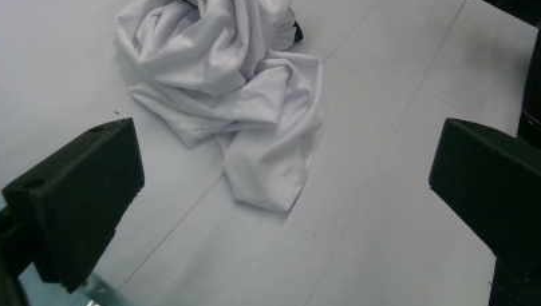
[request] If you measured from the camera, would the spot at (x=326, y=100) or the spot at (x=259, y=102) be closer?
[reply] the spot at (x=259, y=102)
[request] how far away is the white cloth at (x=232, y=88) from the camera in this shot
Use mm. Roughly is fine.
[reply] 187 millimeters
[request] Tell me the distance from the viewpoint to the spot at (x=375, y=282). Use mm. Roughly is fine.
[reply] 190 millimeters
[request] closer to camera: the spot at (x=291, y=23) or the spot at (x=178, y=269)?
[reply] the spot at (x=178, y=269)
[request] Find the distance between the spot at (x=52, y=19) and the camera. Use mm. Roughly is fine.
[reply] 239 millimeters
